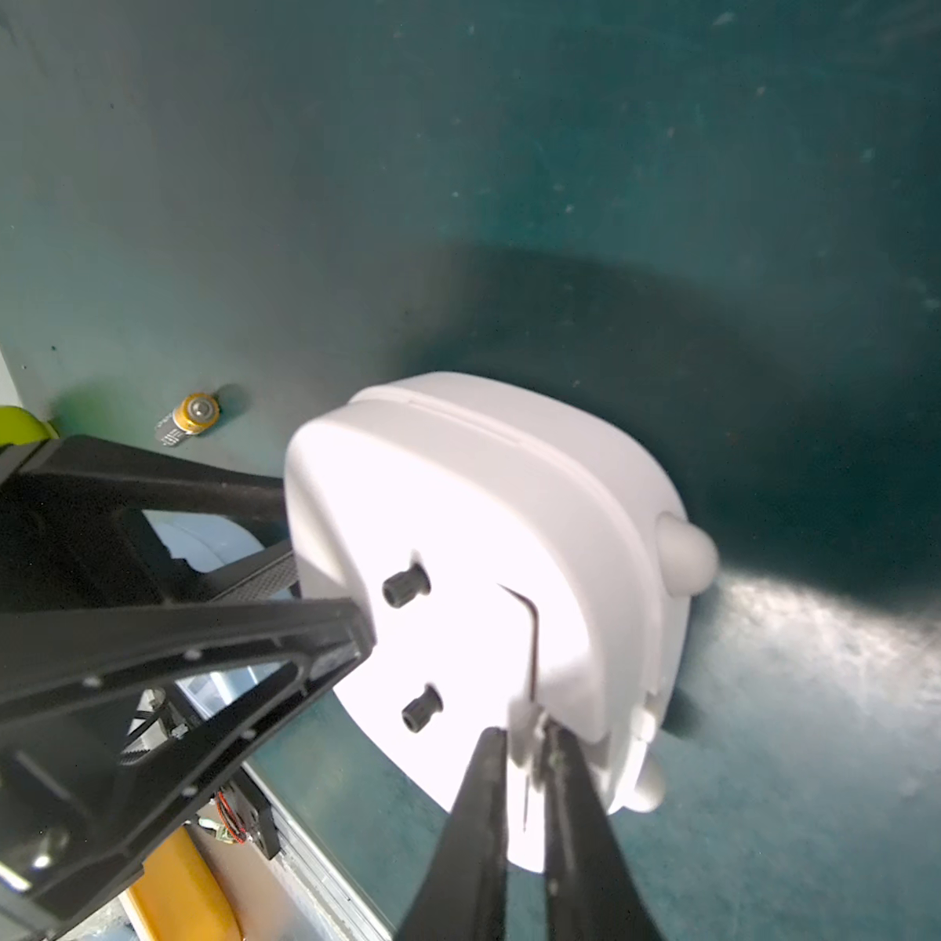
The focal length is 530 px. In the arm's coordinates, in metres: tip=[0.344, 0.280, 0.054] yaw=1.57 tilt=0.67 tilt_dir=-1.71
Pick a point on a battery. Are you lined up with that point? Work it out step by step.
Battery: at (187, 420)
Going straight down, the gripper lands at: (517, 756)
Error right in the image ≈ -0.206 m
Error up in the image ≈ 0.012 m
Image right, in the arm's axes = (cos(yaw), sin(yaw)) = (cos(1.57), sin(1.57)) = (0.001, 1.000)
Image up, in the arm's axes = (-sin(yaw), cos(yaw)) = (-1.000, 0.001)
Move = error right * image right + error up * image up = -0.206 * (0.001, 1.000) + 0.012 * (-1.000, 0.001) = (-0.012, -0.206) m
Target = tip + move = (0.344, 0.280) + (-0.012, -0.206) = (0.332, 0.074) m
Length of the move = sqrt((-0.012)^2 + (-0.206)^2) = 0.206 m
Lined up (within 0.02 m)? 0.206 >= 0.02, so no
